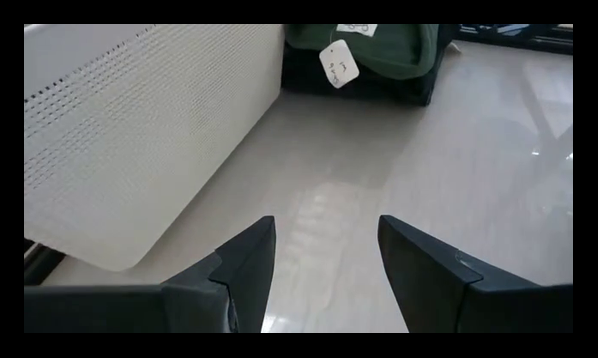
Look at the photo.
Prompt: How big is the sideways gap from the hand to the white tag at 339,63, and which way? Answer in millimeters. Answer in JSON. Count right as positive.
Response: {"right_mm": 35}

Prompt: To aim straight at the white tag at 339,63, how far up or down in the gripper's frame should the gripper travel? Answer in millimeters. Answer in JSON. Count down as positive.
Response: {"down_mm": -75}

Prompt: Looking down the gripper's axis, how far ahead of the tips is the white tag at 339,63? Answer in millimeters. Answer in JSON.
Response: {"value_mm": 264}

